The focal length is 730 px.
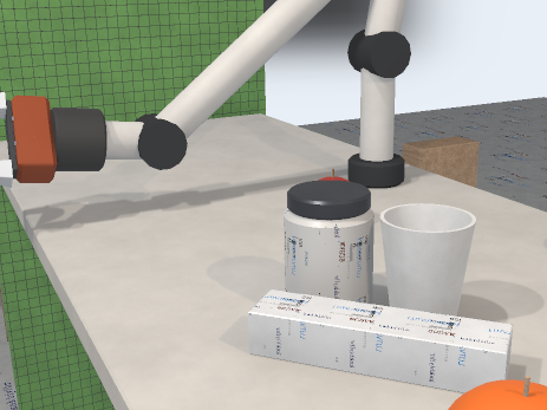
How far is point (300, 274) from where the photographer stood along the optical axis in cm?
58.7

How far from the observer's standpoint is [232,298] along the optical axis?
25.66 inches

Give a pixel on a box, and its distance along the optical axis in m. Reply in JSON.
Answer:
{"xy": [381, 340], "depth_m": 0.507}

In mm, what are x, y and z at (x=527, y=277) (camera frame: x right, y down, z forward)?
(238, 68, 684)

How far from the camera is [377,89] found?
3.139 feet

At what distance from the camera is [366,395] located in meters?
0.495

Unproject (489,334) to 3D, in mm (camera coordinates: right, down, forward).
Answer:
(148, 89, 499)

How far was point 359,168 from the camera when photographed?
3.219ft

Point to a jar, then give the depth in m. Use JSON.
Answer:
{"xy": [330, 240], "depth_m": 0.569}

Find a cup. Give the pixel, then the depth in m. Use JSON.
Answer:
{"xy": [427, 255], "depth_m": 0.550}

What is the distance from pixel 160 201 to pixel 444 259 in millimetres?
486

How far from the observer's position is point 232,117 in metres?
1.525

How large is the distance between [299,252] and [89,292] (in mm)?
215

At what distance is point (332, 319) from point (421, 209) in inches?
5.53

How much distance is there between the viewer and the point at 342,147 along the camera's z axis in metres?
1.233

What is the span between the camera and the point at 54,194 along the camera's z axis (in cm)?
99.1
